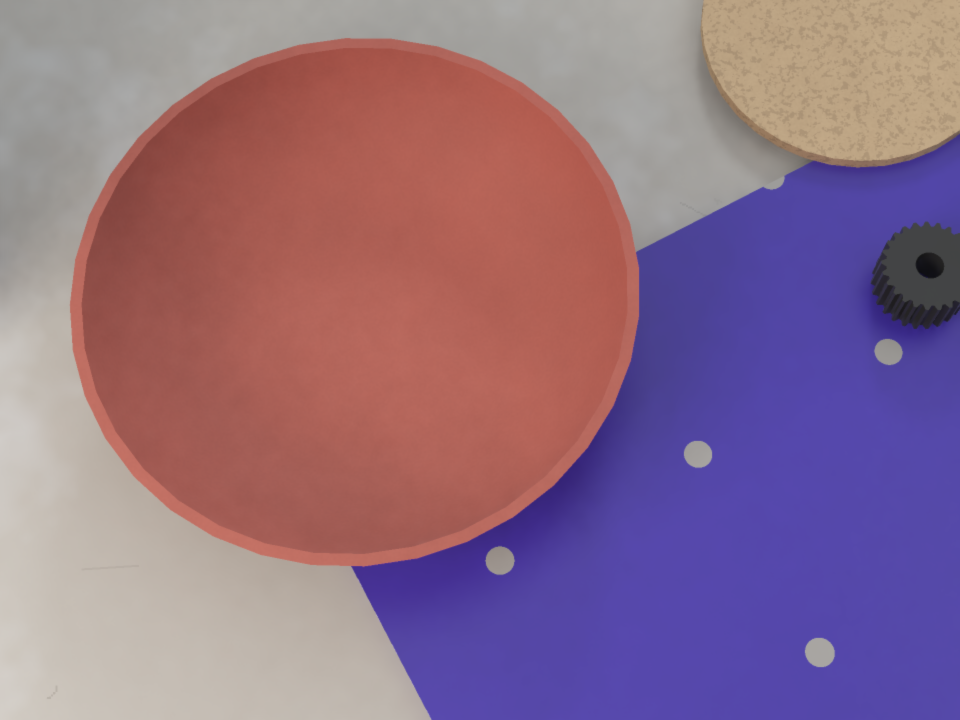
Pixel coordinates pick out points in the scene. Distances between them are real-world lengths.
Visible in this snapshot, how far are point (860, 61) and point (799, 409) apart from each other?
0.348 feet

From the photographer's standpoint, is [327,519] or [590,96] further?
[590,96]

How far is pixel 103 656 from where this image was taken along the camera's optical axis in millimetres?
423

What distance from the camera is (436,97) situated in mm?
447

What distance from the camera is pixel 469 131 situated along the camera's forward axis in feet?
1.47

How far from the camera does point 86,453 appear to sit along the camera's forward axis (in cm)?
44.1

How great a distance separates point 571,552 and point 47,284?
0.17 meters

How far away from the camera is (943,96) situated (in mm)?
464

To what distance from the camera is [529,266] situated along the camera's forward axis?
17.52 inches

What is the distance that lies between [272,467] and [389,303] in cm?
5.6

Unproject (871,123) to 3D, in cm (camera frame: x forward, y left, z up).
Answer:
(46.2, -11.0, 6.7)

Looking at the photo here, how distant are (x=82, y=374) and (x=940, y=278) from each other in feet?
0.74

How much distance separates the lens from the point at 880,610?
0.42 metres

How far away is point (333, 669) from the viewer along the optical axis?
420mm

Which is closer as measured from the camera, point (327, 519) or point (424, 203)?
point (327, 519)

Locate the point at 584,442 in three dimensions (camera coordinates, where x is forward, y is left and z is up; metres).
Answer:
(0.400, -0.026, -0.020)
